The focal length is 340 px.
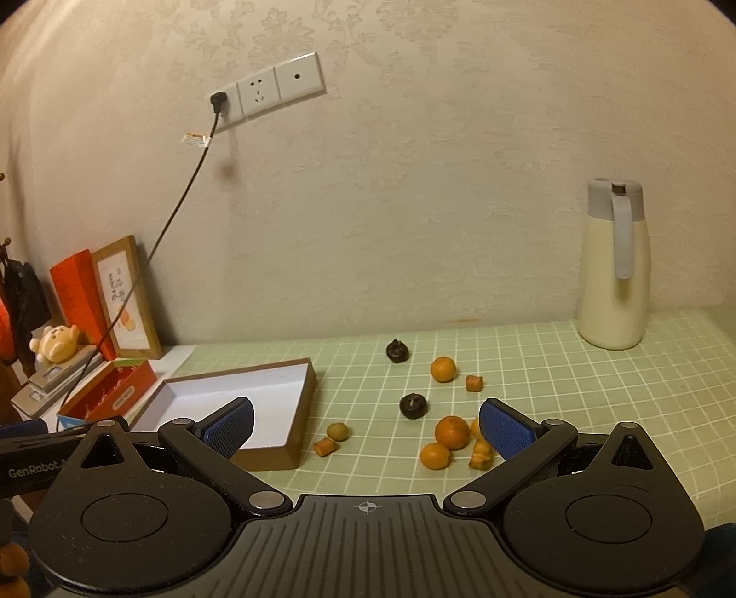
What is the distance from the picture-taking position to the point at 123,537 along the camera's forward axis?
0.122ft

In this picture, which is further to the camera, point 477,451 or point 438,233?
point 438,233

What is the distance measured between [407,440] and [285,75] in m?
0.654

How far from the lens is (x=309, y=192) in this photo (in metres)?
0.623

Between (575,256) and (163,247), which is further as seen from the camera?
(163,247)

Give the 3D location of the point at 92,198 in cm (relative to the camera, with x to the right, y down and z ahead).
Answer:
(-84.1, -36.2, 75.1)

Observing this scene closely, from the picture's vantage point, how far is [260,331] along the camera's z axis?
0.802m

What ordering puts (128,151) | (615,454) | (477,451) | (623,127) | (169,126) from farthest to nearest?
(128,151) > (169,126) > (623,127) > (477,451) > (615,454)

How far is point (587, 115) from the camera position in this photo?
0.433m

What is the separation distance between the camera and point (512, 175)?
0.523 metres

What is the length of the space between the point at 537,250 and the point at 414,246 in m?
0.232

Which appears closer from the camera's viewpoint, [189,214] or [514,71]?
[514,71]

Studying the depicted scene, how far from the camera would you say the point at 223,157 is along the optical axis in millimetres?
623

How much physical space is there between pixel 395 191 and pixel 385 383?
336mm

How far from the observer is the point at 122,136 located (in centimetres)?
64.1

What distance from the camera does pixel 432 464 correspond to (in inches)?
14.38

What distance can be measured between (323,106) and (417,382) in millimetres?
514

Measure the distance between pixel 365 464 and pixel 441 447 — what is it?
0.099 meters

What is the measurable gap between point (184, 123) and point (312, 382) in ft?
2.075

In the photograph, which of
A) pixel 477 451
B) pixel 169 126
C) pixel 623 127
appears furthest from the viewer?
pixel 169 126

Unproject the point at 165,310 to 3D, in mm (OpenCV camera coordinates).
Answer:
(-572, -20, 855)

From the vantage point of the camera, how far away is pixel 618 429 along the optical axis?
0.074m

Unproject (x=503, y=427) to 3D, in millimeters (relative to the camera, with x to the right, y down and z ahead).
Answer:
(47, 39, 110)
